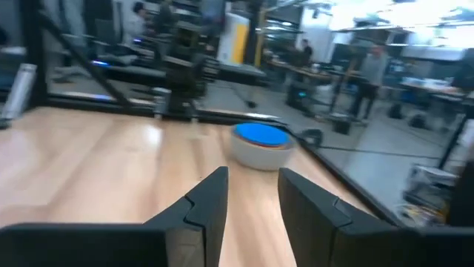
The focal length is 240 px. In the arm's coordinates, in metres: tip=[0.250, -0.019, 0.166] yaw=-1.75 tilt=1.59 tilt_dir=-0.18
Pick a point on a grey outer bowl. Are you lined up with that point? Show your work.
Grey outer bowl: pixel (264, 159)
Going straight down, the gripper lands: below the picture
Offset right in the picture ≈ 0.078 m
Offset up in the picture ≈ 0.366 m
Picture right, in the arm's axes = (cos(yaw), sin(yaw)) = (cos(-1.75), sin(-1.75)) = (-0.178, -0.984)
Picture up, in the arm's axes = (-sin(yaw), cos(yaw)) = (0.984, -0.178)
Move = offset right · picture right + offset up · picture up = 0.078 · (-0.178, -0.984) + 0.366 · (0.984, -0.178) = (0.346, -0.142) m
Goal = tip + move = (0.250, -0.019) + (0.346, -0.142) = (0.596, -0.161) m
Length of the move = √(0.346² + (-0.142)²) = 0.374 m
Lined up (within 0.02 m)? 0.374 ≥ 0.02, so no
